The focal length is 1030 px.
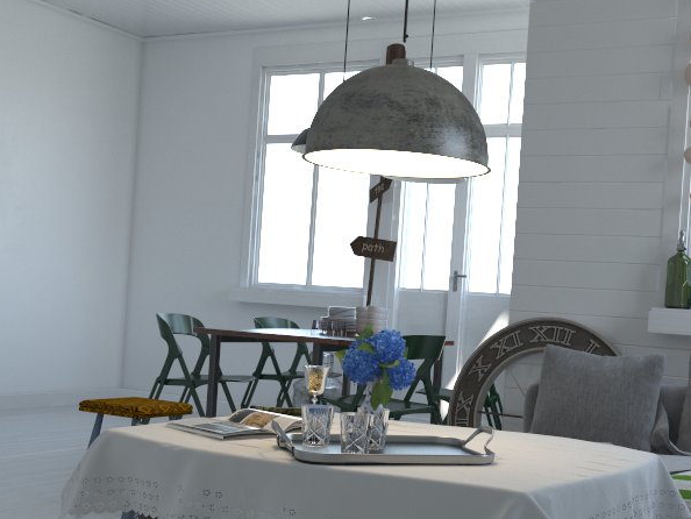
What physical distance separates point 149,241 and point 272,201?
1495 mm

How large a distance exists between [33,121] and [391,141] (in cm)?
733

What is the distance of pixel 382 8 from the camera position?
8977mm

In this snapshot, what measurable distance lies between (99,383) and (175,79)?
3091mm

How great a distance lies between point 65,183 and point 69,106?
0.72 m

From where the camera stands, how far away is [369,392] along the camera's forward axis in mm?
3204

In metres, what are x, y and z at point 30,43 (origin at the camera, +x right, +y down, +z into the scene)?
(-2.78, -1.91, 9.64)

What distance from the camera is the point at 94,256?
10314 millimetres

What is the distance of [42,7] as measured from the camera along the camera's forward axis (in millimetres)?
9736

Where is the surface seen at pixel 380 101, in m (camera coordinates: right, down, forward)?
(0.11, -0.46, 3.05)

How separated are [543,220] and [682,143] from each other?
87cm

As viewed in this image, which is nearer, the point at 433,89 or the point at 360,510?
the point at 360,510

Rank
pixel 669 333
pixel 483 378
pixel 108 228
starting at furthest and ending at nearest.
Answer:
pixel 108 228
pixel 483 378
pixel 669 333

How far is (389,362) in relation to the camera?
3190mm

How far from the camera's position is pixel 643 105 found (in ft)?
18.2

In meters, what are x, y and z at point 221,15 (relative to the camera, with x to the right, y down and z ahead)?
(-1.11, -2.21, 9.67)

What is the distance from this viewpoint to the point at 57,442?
299 inches

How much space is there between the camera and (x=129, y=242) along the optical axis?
35.1ft

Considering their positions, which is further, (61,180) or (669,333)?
(61,180)

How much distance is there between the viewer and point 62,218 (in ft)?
32.7

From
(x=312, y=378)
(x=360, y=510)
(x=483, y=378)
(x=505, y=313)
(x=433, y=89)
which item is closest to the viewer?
(x=360, y=510)

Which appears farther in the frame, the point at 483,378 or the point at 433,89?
the point at 483,378

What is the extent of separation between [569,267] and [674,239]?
61 centimetres
